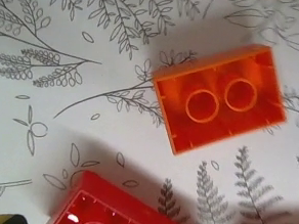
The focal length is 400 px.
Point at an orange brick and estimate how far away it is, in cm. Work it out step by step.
Position in the image: (222, 97)
Edges: (161, 113), (277, 83)
Apparent size = √((277 − 161)² + (113 − 83)²) = 120 px
Actual size ≈ 4.7 cm
Distance = focal length × actual size ÷ apparent size = 400 × 4.7 ÷ 120 = 15.7 cm
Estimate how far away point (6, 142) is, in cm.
16.5
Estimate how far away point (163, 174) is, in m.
0.18
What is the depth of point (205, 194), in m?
0.19
